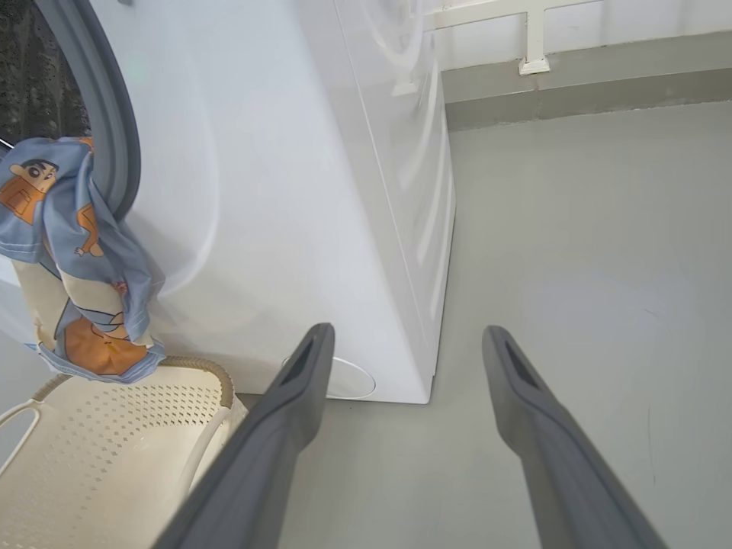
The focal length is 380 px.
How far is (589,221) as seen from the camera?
57.3 centimetres

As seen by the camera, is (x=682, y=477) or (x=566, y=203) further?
(x=566, y=203)

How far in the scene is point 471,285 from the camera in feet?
1.83

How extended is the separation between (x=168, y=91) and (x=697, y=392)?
53.9 cm

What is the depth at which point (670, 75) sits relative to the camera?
67.7cm

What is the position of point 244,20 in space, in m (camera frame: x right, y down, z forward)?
(-0.056, -0.117, 0.172)

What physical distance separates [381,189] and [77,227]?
0.771 feet

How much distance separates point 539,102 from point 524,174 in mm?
210

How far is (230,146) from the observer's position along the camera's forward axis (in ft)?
0.75

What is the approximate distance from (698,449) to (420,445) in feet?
0.90

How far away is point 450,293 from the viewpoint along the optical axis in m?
0.56

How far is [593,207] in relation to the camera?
0.59 metres

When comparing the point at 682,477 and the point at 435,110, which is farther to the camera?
the point at 435,110

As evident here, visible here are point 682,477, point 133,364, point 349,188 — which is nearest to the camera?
point 349,188

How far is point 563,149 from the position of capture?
73.0cm

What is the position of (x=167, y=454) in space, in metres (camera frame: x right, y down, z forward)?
(-0.270, 0.245, 0.525)

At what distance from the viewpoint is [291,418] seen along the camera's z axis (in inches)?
2.84

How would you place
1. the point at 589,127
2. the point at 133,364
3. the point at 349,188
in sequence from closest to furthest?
the point at 349,188, the point at 133,364, the point at 589,127

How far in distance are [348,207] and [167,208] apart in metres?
0.16

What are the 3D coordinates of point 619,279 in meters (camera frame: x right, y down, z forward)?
(0.348, 0.007, 0.483)

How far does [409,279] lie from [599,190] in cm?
48.1

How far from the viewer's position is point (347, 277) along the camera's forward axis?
0.29 meters
